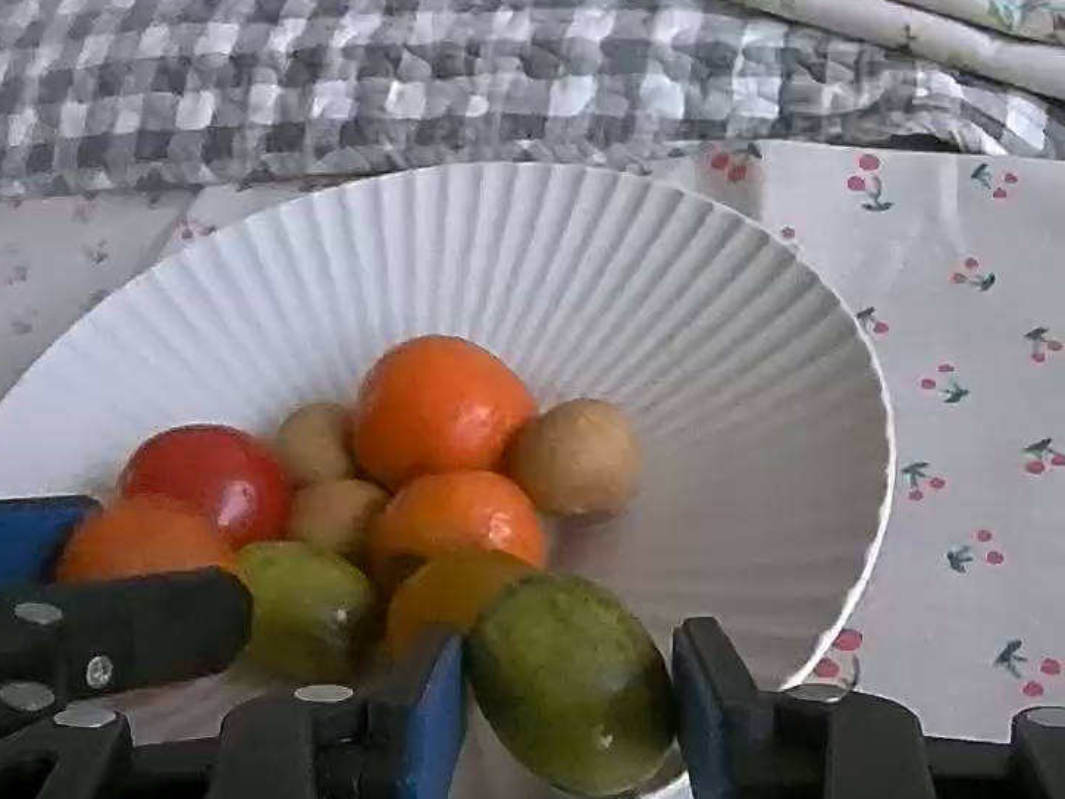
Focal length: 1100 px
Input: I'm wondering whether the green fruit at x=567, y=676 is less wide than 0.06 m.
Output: yes
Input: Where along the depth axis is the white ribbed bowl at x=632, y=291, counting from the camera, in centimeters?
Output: 28 cm
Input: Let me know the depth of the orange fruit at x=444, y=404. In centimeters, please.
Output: 24 cm
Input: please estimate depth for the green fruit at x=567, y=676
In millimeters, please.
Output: 130 mm
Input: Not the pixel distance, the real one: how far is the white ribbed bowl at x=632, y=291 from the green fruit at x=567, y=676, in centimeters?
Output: 16 cm
